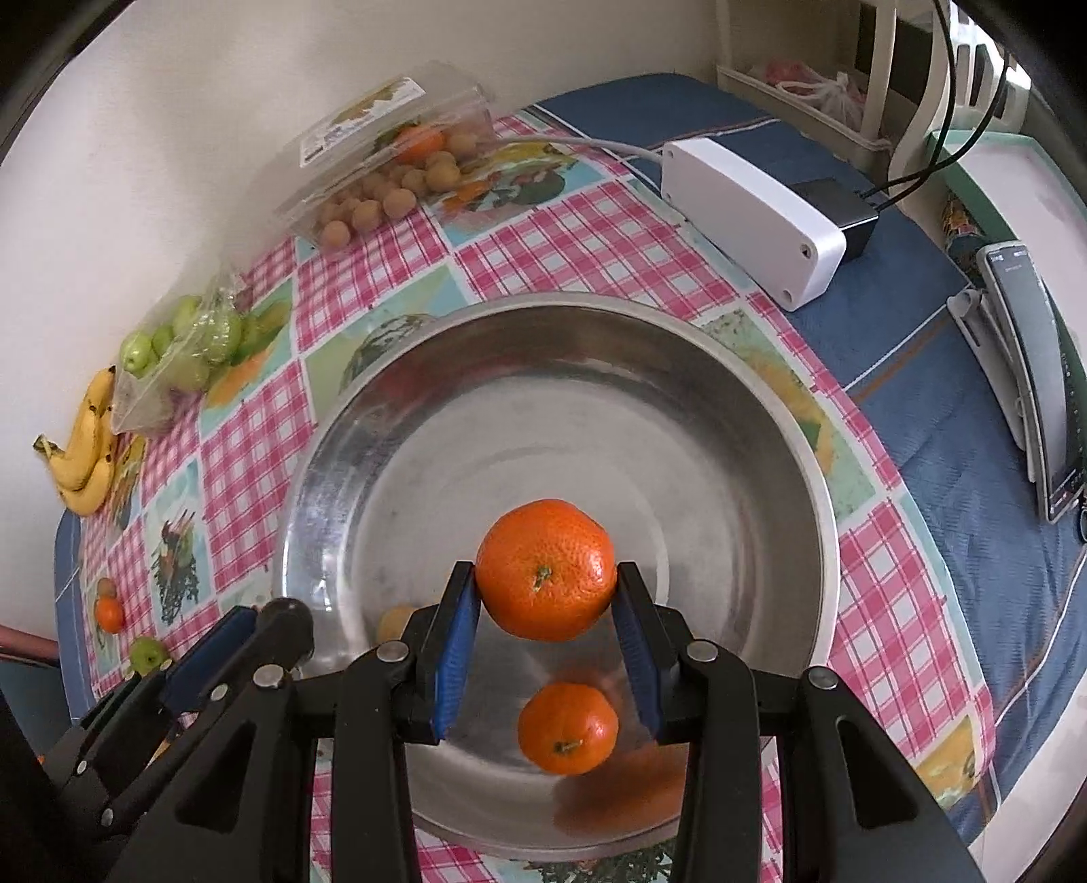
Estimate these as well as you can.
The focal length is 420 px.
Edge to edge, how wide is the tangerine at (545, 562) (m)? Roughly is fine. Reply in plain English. Width-wise, the tangerine at (545, 562) comes in at 0.04 m.
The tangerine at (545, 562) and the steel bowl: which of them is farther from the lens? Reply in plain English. As for the tangerine at (545, 562) and the steel bowl, the farther away is the steel bowl.
